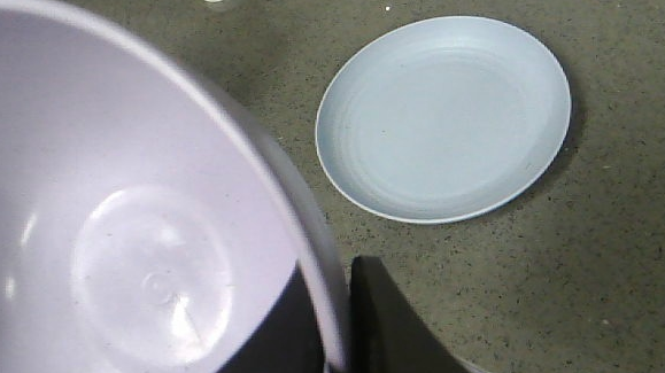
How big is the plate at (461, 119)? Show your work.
Physical size ≈ 22.1 cm
Edge pixels: (317, 119), (569, 119)
Size in pixels = 569 - 317 = 252 px
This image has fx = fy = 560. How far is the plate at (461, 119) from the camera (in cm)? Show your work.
Depth = focal length × physical size / size in pixels = 560 × 22.1 / 252 = 49.1 cm
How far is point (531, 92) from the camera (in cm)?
50.3
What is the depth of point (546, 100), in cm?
48.9
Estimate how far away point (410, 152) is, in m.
0.514
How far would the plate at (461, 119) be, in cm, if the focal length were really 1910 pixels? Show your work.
Depth = focal length × physical size / size in pixels = 1910 × 22.1 / 252 = 167.5 cm
